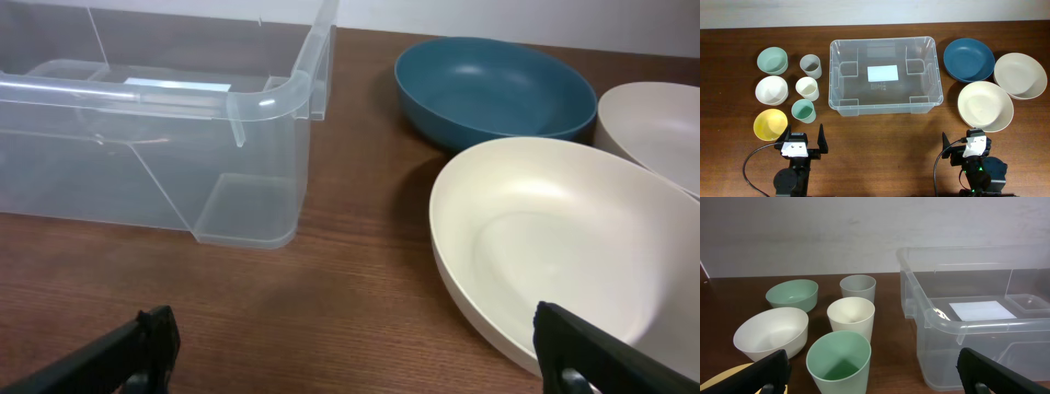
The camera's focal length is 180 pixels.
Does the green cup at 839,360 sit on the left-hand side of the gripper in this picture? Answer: Yes.
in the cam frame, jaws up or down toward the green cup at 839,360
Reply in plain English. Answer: To aim directly at the green cup at 839,360, the end effector must shift, in its own camera frame, down.
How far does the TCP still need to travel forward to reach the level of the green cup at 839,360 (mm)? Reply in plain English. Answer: Moving straight along its axis, the tool tip reaches the level of the green cup at 839,360 after 124 mm.
